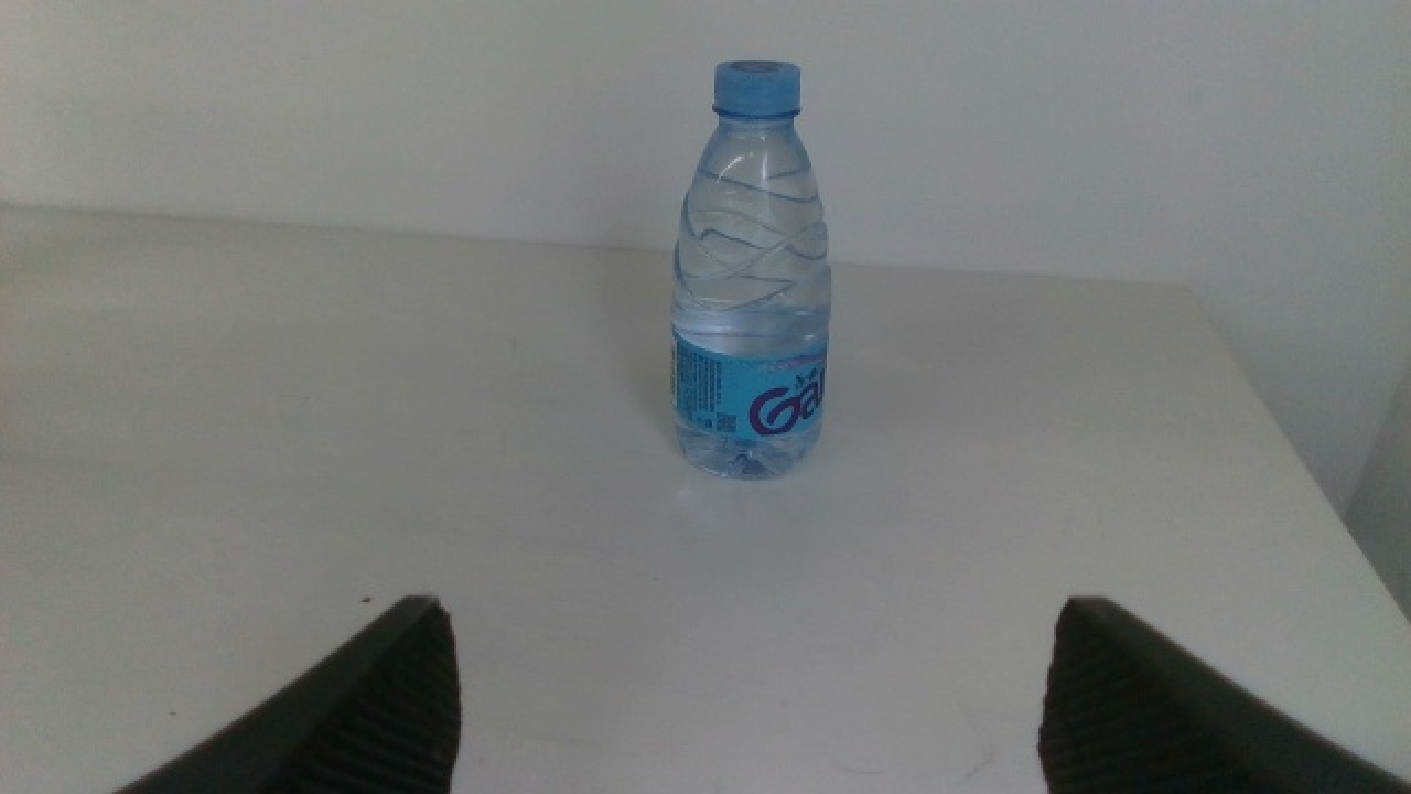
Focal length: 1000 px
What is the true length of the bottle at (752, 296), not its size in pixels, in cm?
Approx. 16.6 cm.
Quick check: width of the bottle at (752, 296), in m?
Approx. 0.061 m.
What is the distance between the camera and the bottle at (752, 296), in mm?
Approx. 381 mm.
